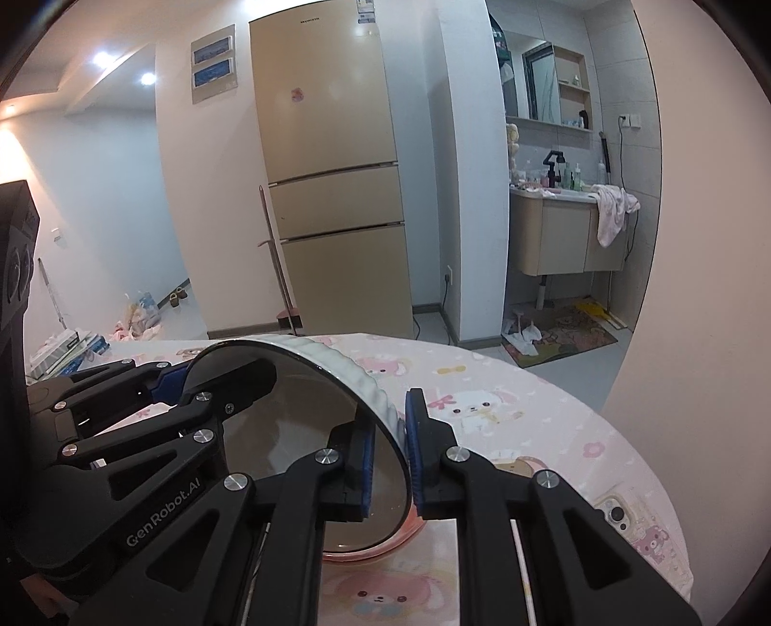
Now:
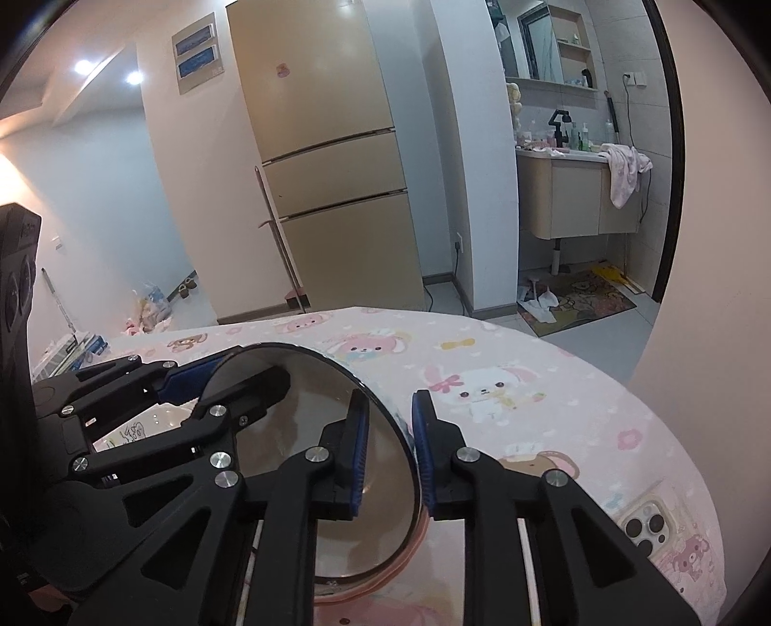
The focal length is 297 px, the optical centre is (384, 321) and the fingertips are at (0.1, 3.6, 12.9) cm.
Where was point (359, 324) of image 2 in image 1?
[366, 349]
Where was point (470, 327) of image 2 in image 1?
[462, 356]
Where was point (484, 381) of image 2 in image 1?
[473, 401]
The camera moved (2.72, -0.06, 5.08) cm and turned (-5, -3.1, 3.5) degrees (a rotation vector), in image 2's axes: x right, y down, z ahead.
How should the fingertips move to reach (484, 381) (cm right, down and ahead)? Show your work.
Match in image 1: (473, 401)
Lens distortion: too large to triangulate
Depth ≈ 24.4 cm
Right of the camera ≈ 8.7 cm
Down from the camera ≈ 5.2 cm
Offset = (right, down, depth) - fingertips = (8.7, 5.2, 24.4) - (0.1, 3.6, 12.9) = (8.6, 1.6, 11.5) cm
Is that point where the fingertips would close? no
